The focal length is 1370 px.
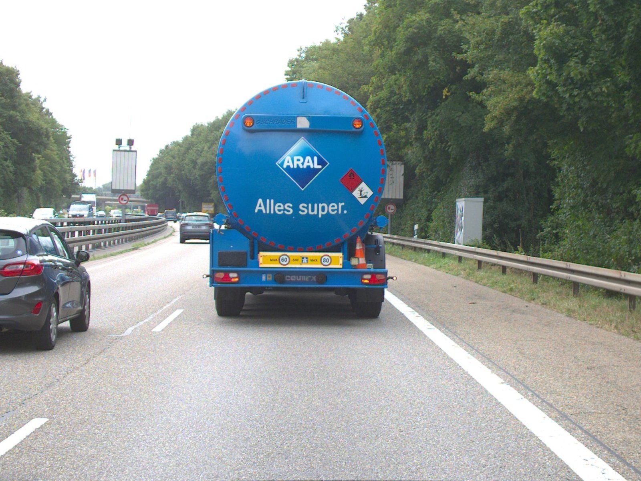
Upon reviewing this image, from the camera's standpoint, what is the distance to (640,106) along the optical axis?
1138 inches

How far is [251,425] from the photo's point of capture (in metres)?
9.98

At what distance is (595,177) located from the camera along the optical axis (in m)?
36.8

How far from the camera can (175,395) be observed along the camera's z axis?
38.3 feet

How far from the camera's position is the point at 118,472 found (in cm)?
818

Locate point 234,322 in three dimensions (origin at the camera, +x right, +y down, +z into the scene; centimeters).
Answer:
(-121, 115, 1930)

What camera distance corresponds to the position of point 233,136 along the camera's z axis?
1842 centimetres

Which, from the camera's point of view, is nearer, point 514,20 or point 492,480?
point 492,480

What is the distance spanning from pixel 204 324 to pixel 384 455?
1060cm

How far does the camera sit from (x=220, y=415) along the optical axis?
10.5 meters

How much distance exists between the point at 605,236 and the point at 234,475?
94.5ft

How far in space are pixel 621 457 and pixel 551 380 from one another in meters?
4.24

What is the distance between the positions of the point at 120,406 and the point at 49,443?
66.6 inches

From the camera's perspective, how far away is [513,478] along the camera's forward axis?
318 inches

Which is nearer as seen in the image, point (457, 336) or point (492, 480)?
point (492, 480)

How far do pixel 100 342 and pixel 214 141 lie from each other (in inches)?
139

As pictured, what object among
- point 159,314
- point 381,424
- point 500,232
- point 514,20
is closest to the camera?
point 381,424

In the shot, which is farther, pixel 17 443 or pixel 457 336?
pixel 457 336

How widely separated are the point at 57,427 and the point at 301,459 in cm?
209

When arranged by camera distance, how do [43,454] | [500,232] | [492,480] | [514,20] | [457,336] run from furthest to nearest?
1. [500,232]
2. [514,20]
3. [457,336]
4. [43,454]
5. [492,480]

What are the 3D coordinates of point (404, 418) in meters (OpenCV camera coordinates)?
(0.64, 1.34, 10.40)

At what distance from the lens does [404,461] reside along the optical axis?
338 inches

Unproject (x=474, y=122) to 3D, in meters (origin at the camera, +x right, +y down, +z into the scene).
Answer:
(5.35, -4.05, 47.48)
